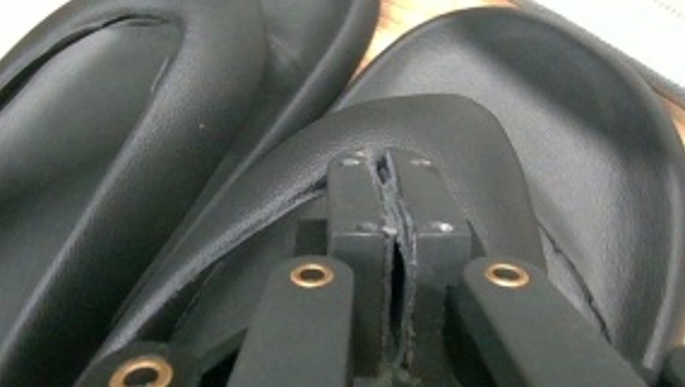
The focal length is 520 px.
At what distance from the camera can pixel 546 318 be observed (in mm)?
67

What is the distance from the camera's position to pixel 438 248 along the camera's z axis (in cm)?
8.2

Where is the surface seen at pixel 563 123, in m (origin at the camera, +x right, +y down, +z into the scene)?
(0.071, -0.023, 0.168)

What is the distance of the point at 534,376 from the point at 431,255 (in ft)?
0.092

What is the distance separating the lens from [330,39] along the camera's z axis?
18.5 cm

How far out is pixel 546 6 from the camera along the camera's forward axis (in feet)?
0.594

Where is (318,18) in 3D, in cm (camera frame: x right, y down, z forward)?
(-0.9, -6.3, 18.3)

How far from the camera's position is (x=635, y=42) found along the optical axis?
0.170 m

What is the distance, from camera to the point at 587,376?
0.057 metres

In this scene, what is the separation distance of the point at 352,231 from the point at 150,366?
3.5 cm

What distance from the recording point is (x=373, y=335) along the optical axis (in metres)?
0.087

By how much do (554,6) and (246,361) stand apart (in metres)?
0.171

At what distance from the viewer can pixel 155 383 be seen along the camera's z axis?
5.9 cm

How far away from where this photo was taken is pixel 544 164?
16.5 cm

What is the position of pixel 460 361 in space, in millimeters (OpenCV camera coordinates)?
(17, 24, 77)
